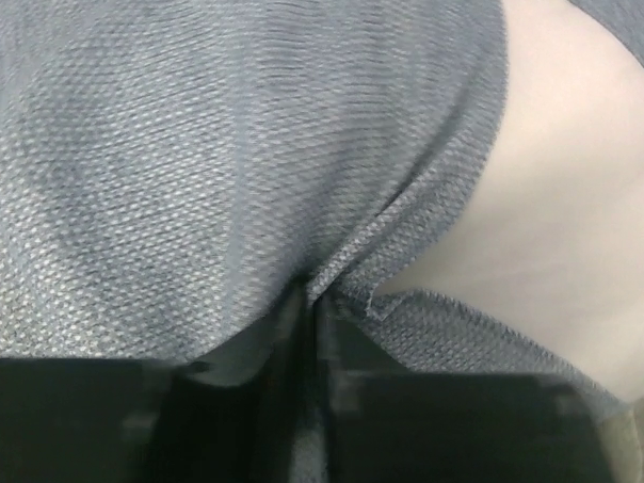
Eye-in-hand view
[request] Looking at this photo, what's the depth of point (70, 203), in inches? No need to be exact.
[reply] Around 5 in.
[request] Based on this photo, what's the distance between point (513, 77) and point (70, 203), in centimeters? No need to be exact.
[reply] It comes to 16 cm.
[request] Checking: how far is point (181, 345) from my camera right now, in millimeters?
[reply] Around 117 mm.
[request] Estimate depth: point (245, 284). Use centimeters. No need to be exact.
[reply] 12 cm.
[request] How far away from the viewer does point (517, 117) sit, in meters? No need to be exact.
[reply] The depth is 0.15 m.
